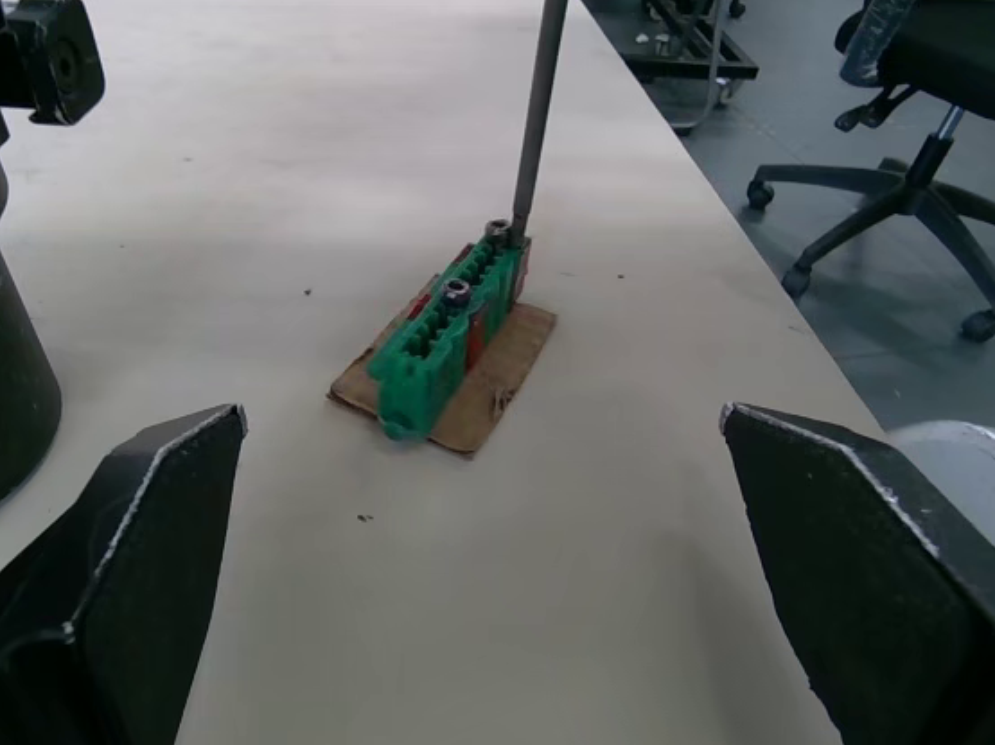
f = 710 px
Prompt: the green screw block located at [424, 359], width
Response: 1.4 centimetres

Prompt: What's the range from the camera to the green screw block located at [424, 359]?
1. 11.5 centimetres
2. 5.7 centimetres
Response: 1

